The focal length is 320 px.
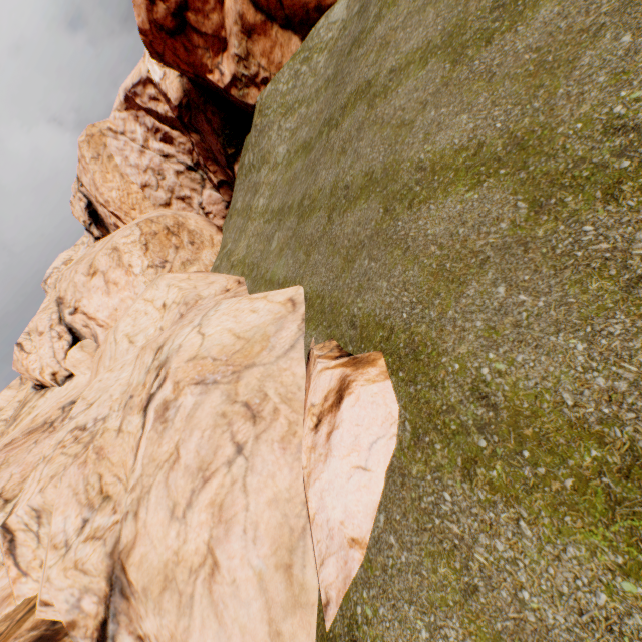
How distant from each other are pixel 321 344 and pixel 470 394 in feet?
11.5

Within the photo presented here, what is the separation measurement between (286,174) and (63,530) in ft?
53.0

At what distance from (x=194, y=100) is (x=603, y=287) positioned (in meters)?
36.6

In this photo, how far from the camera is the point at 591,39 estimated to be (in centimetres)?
397

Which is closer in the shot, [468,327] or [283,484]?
[468,327]

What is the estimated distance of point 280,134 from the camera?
19.0 m

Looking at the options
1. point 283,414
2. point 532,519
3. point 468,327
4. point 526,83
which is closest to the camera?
point 532,519

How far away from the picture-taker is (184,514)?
618cm

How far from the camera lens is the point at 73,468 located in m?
9.19

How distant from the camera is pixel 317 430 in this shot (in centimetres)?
504

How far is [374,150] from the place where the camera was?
7.78 m

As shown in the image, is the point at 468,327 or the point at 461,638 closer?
the point at 461,638

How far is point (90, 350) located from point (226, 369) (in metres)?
25.7

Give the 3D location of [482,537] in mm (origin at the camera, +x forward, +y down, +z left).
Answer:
(3020, 2033, -1514)

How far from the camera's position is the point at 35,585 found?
934 cm

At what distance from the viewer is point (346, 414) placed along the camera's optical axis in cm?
482

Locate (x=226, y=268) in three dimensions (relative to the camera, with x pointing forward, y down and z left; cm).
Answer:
(2039, -335, 602)

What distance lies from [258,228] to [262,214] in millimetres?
911

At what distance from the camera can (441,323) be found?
4266 mm

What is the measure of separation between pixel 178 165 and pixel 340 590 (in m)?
59.0

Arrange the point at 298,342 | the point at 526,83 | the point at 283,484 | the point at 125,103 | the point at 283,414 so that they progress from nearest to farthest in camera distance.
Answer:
the point at 526,83 → the point at 283,484 → the point at 283,414 → the point at 298,342 → the point at 125,103

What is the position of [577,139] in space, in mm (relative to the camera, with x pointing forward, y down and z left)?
(3654, -2061, -2918)

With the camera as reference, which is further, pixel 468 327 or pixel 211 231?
pixel 211 231
